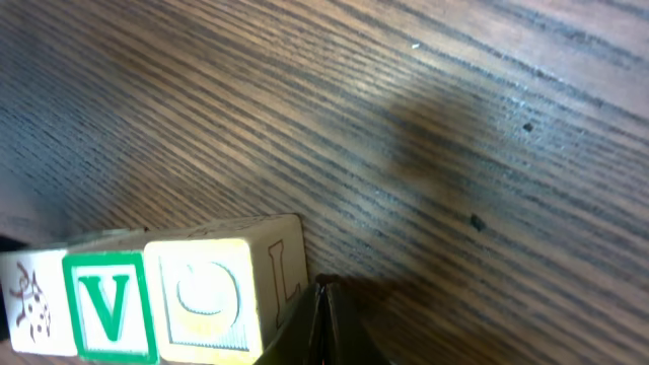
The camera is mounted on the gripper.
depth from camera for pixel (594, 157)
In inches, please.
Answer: Depth: 3.0 in.
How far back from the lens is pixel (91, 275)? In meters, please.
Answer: I'd say 0.088 m.
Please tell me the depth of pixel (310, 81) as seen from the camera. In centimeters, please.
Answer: It's 9.6 cm away.
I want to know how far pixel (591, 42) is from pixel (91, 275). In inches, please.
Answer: approx 5.4 in
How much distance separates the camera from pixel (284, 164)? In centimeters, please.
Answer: Somewhere near 10.0 cm.
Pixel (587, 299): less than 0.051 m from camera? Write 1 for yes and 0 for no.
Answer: 0
